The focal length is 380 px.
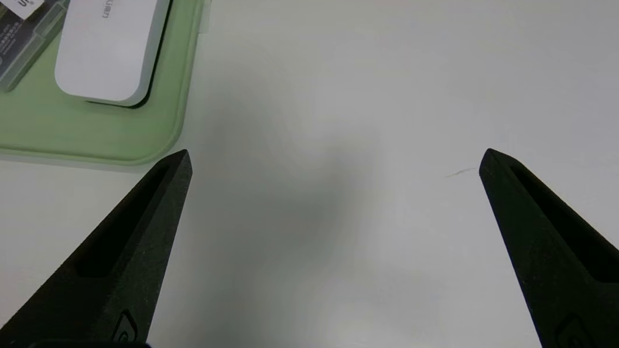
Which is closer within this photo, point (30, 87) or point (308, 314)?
point (308, 314)

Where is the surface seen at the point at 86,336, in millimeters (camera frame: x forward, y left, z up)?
(60, 36, -26)

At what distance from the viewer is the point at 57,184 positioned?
0.27 meters

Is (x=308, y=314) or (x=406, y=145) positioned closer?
(x=308, y=314)

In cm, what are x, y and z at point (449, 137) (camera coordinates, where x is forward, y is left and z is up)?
(27.0, -9.9, 2.6)

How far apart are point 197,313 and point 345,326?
0.323 feet

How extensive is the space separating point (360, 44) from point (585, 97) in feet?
0.55

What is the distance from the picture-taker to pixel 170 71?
27.8 centimetres

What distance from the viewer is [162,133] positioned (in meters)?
0.27

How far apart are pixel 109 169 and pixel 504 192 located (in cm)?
25.4

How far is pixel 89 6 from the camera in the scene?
0.832ft

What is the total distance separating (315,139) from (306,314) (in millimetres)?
119

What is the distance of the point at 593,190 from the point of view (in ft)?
0.86

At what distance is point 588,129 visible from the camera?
271 millimetres

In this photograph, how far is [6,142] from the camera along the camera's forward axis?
0.27 meters

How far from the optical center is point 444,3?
28.9cm

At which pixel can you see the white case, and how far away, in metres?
(112, 34), 0.250 metres
